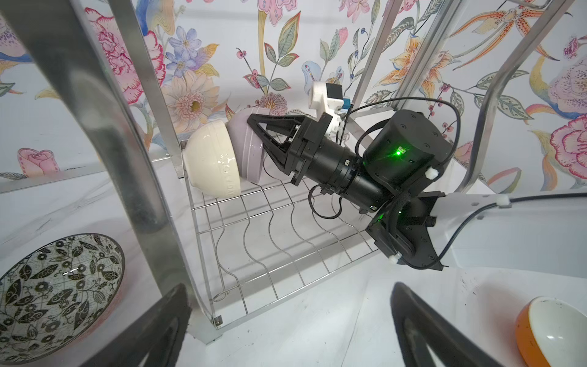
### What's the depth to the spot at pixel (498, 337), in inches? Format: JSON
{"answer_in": 11.6}

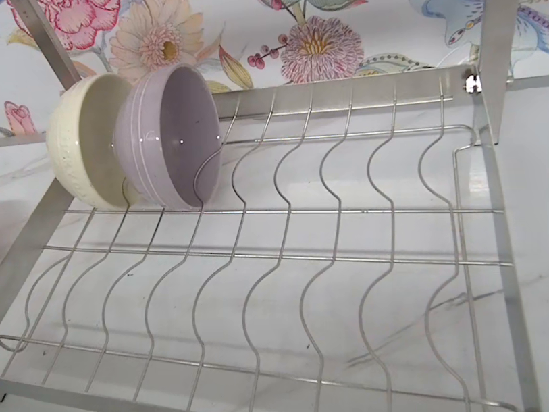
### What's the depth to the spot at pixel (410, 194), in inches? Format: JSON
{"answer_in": 15.3}

